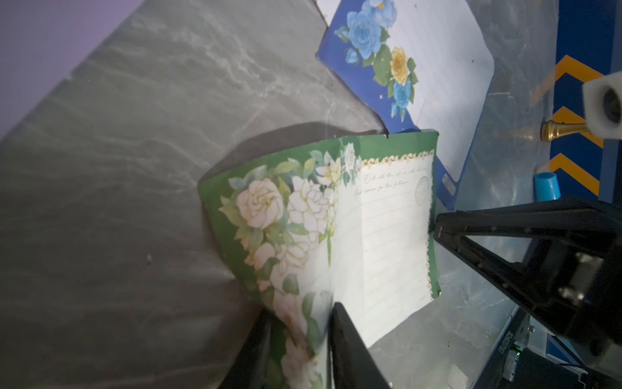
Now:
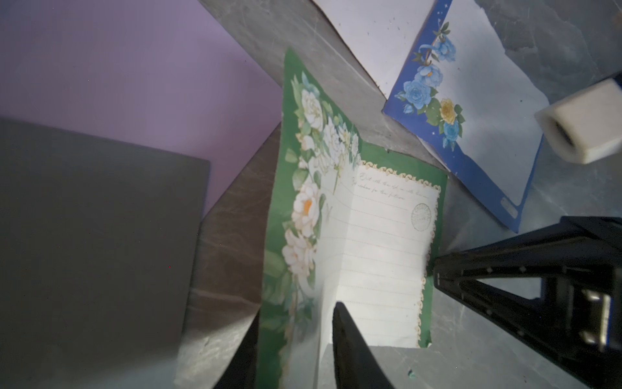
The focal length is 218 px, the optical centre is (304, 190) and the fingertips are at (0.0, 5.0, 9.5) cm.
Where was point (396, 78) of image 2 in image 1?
[338, 2]
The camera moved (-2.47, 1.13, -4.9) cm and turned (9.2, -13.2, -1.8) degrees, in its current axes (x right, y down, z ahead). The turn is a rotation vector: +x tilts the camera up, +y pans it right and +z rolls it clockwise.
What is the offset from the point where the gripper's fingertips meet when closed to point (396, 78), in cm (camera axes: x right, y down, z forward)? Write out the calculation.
Same point in image 1: (338, 2)
Lens distortion: small
Corrected for the turn = (338, 2) rotated by (-9.2, 13.2, 1.8) degrees = (390, 49)
Parallax in y = 49 − 78 = -29 px
Pixels from centre = 49 − 190 = -141 px
Depth = (focal length × move down − pixels from centre × move ahead) / parallax = (218 × 1.13 − (-141) × (-4.9)) / (-29) = (246.34 − 690.9) / (-29) = -444.56 / (-29) = 15.3 cm
Right of the camera ≈ 6.5 cm
Down from the camera ≈ -7.4 cm
From the fingertips = (right, down, depth) − fingertips = (6.5, -7.4, 15.3) − (0.0, 5.0, 9.5) = (6.5, -12.4, 5.8) cm
Between the fingers? no
